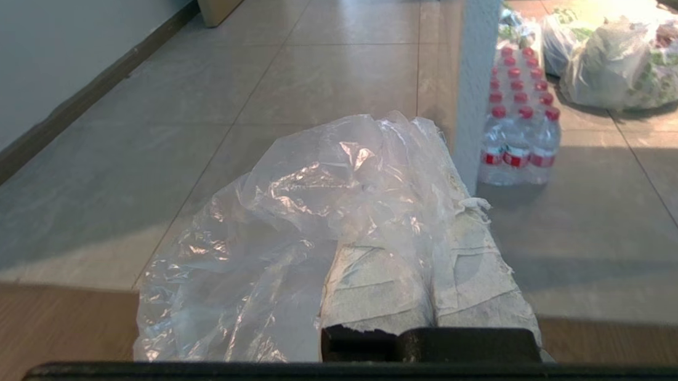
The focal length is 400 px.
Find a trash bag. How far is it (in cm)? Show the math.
Position in the image: (637, 64)
Edges: (629, 19), (633, 109)
Size in the image = √((633 - 629)² + (109 - 19)²) = 90 px
True size ≈ 26.9 cm
Depth = focal length · true size / size in the image = 400 · 26.9 / 90 = 119.6 cm
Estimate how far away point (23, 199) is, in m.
1.109
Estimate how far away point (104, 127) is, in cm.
136.5
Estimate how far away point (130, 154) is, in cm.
124.7
